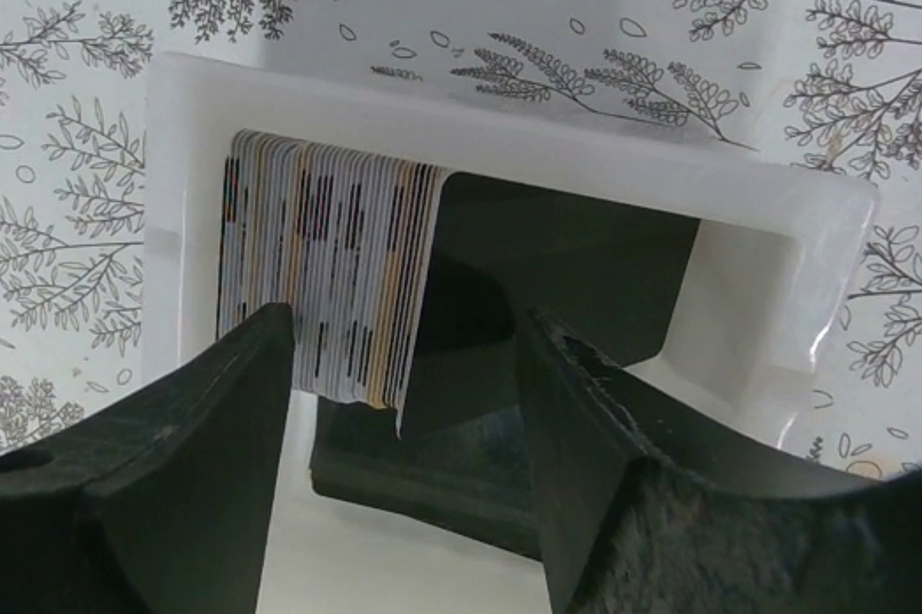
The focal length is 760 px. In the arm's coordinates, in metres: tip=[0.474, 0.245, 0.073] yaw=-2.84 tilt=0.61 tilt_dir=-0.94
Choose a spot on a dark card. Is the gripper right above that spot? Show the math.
Dark card: pixel (560, 280)
Where the gripper would land: (402, 320)
Offset right in the image ≈ 0.029 m
Offset up in the image ≈ 0.003 m
Image right, in the arm's axes = (cos(yaw), sin(yaw)) = (cos(-2.84), sin(-2.84)) = (-0.955, -0.297)
Image up, in the arm's axes = (-sin(yaw), cos(yaw)) = (0.297, -0.955)
Move = offset right × image right + offset up × image up = 0.029 × (-0.955, -0.297) + 0.003 × (0.297, -0.955) = (-0.027, -0.011) m
New position = tip + move = (0.474, 0.245) + (-0.027, -0.011) = (0.447, 0.234) m
Distance to move = √((-0.027)² + (-0.011)²) = 0.029 m
Lined up (within 0.02 m)? 0.029 ≥ 0.02, so no
